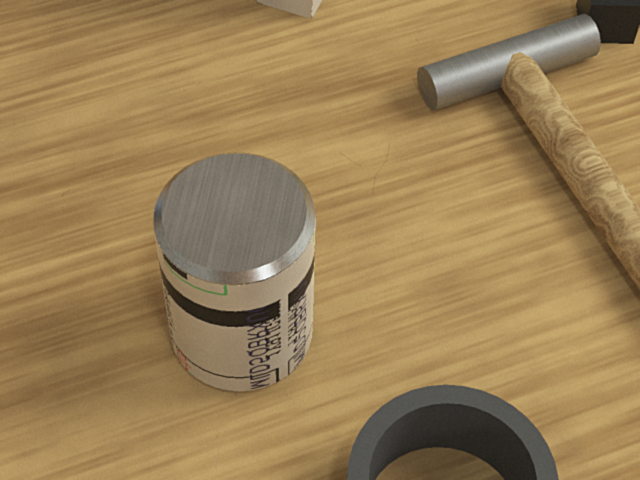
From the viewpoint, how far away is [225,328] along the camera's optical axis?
1.950ft

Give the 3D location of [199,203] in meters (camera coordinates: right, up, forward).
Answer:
(-0.055, 0.017, 0.582)

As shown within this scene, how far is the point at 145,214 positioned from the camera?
712 mm

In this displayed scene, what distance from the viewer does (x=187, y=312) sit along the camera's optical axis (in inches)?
23.47

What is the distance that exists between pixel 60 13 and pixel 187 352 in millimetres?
275

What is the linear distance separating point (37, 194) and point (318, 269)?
166mm

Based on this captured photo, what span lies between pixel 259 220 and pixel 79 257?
0.16 m

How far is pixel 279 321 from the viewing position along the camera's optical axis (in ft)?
1.97

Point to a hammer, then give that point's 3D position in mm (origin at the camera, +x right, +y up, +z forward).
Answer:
[547,117], at (130, 70, 727)

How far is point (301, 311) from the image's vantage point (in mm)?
614

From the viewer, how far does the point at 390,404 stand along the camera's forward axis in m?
0.59

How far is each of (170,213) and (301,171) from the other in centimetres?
16.6

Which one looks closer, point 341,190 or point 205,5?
point 341,190

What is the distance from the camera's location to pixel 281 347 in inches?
24.52

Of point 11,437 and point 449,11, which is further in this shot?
point 449,11

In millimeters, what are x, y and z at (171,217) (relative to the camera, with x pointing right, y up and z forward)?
(-67, 10, 577)

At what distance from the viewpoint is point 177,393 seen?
0.65 metres

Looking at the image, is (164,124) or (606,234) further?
(164,124)
